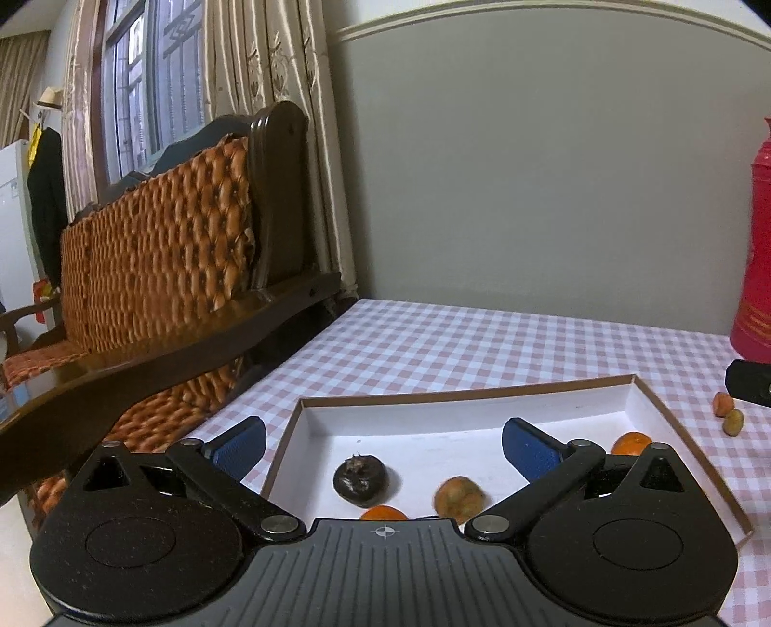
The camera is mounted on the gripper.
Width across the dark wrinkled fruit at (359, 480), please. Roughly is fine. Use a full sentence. Width-wise, the dark wrinkled fruit at (359, 480) comes in at 0.04 metres.
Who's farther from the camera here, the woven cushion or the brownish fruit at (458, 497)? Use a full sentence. From the camera's viewpoint, the farther of the woven cushion and the brownish fruit at (458, 497) is the woven cushion.
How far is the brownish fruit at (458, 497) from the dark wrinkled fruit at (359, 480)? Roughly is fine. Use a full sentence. The direct distance between the brownish fruit at (458, 497) and the dark wrinkled fruit at (359, 480) works out to 0.07 metres.
